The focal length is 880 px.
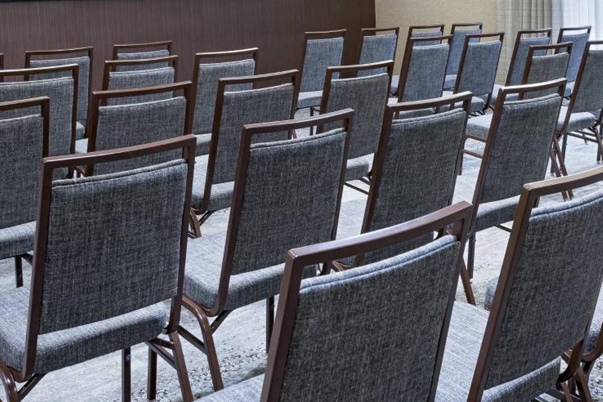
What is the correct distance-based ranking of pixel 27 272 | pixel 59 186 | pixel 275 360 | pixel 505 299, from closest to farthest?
pixel 275 360 < pixel 505 299 < pixel 59 186 < pixel 27 272

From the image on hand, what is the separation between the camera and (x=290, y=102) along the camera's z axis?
4015 millimetres

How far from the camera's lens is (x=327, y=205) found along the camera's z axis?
2692 mm

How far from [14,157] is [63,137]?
4.55ft

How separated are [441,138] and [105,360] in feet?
4.77

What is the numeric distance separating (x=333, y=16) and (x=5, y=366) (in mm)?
8548

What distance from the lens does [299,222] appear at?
2.65 meters

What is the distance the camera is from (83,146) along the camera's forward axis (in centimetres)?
504

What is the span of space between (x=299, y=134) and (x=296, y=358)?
203 inches

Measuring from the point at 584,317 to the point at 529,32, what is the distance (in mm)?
4463

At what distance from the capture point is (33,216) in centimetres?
328

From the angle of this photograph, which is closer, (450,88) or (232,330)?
(232,330)

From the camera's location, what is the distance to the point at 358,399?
1.53 meters

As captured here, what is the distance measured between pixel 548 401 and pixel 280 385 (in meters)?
1.75

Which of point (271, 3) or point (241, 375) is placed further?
point (271, 3)

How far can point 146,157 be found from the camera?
380 cm

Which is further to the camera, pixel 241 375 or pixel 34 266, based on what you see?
pixel 241 375

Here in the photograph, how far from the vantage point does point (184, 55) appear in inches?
362

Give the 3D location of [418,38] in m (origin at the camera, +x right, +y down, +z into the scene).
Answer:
(0.75, -1.04, 5.53)

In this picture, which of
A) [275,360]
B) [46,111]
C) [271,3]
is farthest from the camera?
[271,3]

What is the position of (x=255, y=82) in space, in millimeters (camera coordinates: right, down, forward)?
(-226, -596, 4424)

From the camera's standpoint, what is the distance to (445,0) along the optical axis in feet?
32.5

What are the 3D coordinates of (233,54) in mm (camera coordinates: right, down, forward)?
(-387, -850, 5098)
